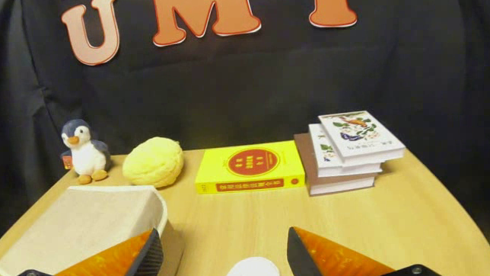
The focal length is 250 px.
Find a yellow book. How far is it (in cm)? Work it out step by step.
Pixel: (248, 168)
Opposite edges: (198, 172), (300, 163)
Size in pixels = √((300 − 198)² + (172 − 163)²) = 102 px
Physical size ≈ 25.7 cm
Depth = focal length × physical size ÷ size in pixels = 250 × 25.7 ÷ 102 = 63.0 cm
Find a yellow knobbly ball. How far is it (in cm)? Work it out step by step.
Pixel: (153, 162)
Opposite edges: (126, 157), (182, 165)
Size in pixels = √((182 − 126)² + (165 − 157)²) = 57 px
Physical size ≈ 15.0 cm
Depth = focal length × physical size ÷ size in pixels = 250 × 15.0 ÷ 57 = 65.8 cm
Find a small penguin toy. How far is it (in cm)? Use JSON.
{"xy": [89, 154], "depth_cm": 71.5}
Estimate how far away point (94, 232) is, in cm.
27.7
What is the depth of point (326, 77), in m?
0.76
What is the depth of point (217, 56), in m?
0.80
